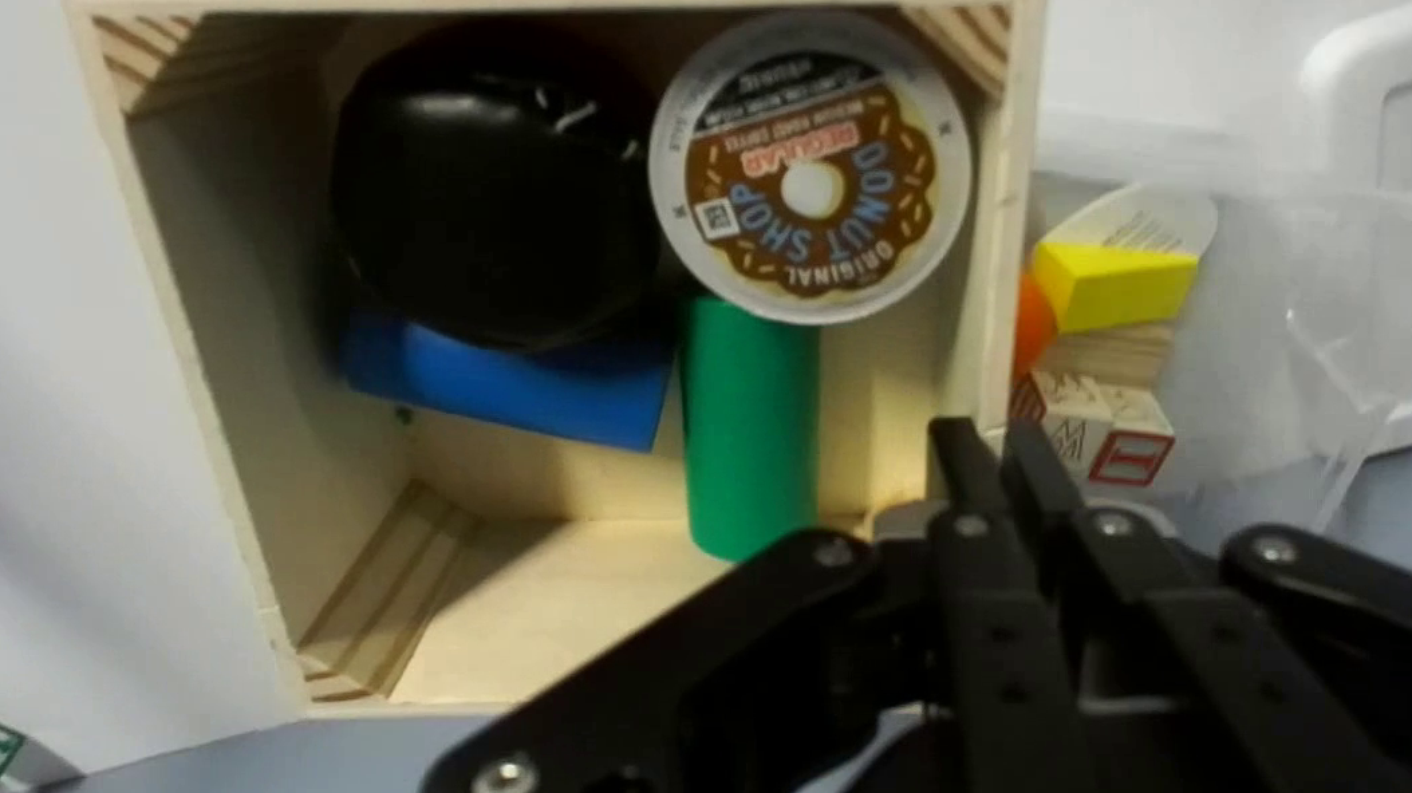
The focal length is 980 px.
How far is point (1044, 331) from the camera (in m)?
0.375
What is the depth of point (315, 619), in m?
0.190
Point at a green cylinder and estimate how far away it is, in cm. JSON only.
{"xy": [750, 427], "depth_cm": 20.2}
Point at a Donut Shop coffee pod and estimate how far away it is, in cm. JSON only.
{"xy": [811, 240], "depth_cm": 15.7}
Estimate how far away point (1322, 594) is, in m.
0.111
